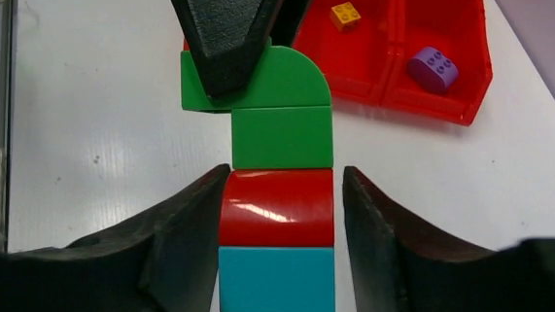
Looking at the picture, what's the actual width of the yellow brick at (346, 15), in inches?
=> 1.4 in
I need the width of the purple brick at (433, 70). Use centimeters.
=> 6.1 cm
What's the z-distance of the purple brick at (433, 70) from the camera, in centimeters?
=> 48.5 cm
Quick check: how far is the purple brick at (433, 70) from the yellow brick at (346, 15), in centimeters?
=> 14.0 cm
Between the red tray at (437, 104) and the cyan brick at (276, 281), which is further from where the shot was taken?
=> The red tray
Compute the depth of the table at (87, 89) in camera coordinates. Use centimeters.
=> 44.8 cm
